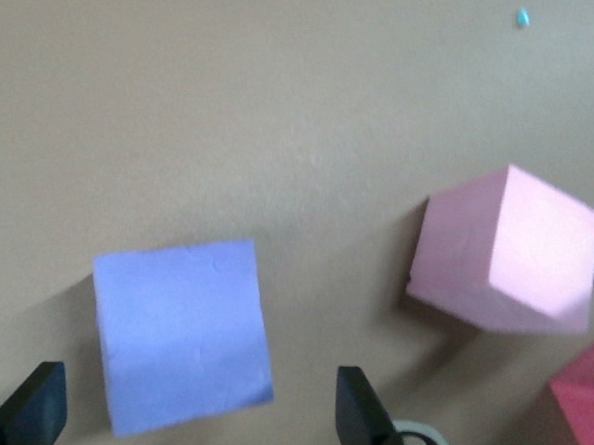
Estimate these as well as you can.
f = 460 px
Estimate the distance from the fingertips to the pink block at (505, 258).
~151 mm.
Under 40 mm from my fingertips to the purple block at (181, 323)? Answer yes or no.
Yes.
